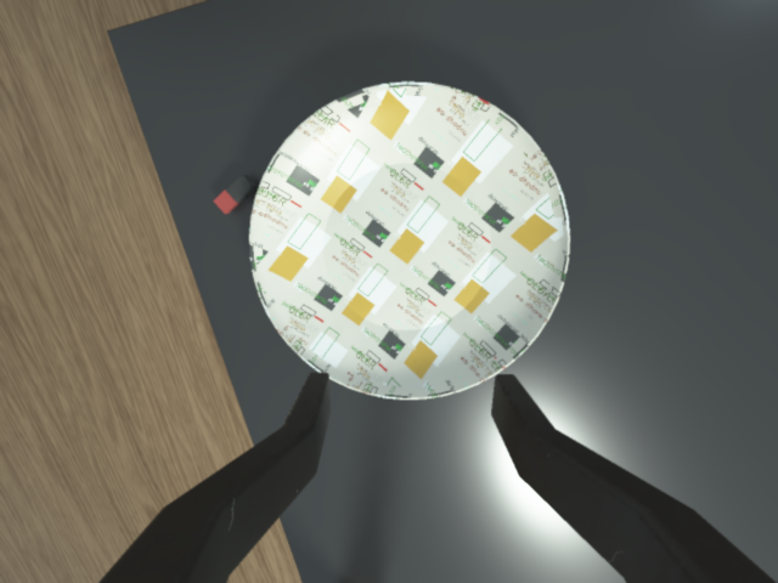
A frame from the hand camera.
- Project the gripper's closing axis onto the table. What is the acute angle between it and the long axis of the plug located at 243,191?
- 41 degrees.
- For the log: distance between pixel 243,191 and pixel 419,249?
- 172 mm.
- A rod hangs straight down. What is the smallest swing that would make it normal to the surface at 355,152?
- 24 degrees.
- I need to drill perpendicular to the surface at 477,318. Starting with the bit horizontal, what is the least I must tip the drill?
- 67 degrees.
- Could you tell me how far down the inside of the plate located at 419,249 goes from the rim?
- 37 mm.
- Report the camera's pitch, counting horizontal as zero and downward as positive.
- 74 degrees.
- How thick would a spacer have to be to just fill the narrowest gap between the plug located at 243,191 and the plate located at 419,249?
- 27 mm.
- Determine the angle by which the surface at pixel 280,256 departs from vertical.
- 59 degrees.
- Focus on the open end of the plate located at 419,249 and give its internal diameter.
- 274 mm.
